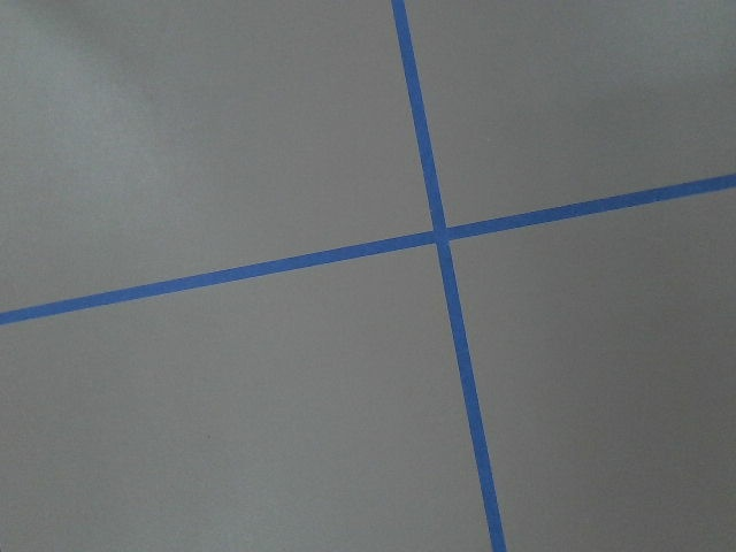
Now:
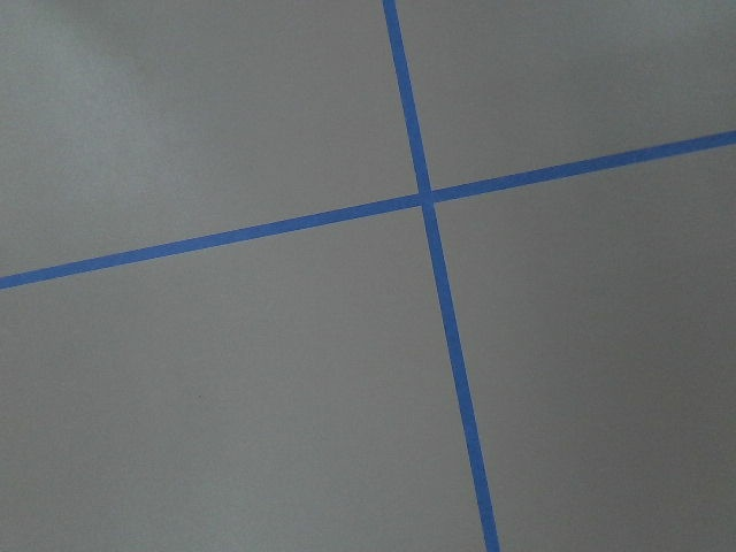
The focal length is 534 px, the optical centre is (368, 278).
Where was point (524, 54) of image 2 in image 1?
[542, 88]
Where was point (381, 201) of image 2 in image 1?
[394, 238]
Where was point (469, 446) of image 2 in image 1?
[484, 490]
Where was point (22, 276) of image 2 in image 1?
[26, 310]
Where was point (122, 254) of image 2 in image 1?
[129, 289]
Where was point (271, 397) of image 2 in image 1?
[282, 437]
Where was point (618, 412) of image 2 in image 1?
[636, 456]
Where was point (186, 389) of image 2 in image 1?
[195, 428]
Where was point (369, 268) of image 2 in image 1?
[382, 306]
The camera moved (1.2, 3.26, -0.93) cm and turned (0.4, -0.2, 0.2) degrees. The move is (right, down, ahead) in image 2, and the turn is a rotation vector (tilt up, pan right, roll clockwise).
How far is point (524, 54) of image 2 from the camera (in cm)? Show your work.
Same point in image 1: (542, 88)
Lens distortion: small
With the camera's turn undone = (542, 88) rotated by (-0.4, 0.2, -0.2) degrees = (543, 91)
Disparity in y = 91 − 54 = 37 px
Pixels from centre = 91 − 278 = -187 px
Depth = (focal length × move down − pixels from centre × move ahead) ÷ disparity = (534 × 3.26 − (-187) × (-0.93)) ÷ 37 = (1740.84 − 173.91) ÷ 37 = 1566.93 ÷ 37 = 42.3 cm
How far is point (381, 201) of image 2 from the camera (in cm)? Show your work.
Same point in image 1: (394, 238)
Lens distortion: small
With the camera's turn undone = (394, 238) rotated by (-0.4, 0.2, -0.2) degrees = (396, 242)
Disparity in y = 242 − 201 = 41 px
Pixels from centre = 242 − 278 = -36 px
Depth = (focal length × move down − pixels from centre × move ahead) ÷ disparity = (534 × 3.26 − (-36) × (-0.93)) ÷ 41 = (1740.84 − 33.48) ÷ 41 = 1707.36 ÷ 41 = 41.6 cm
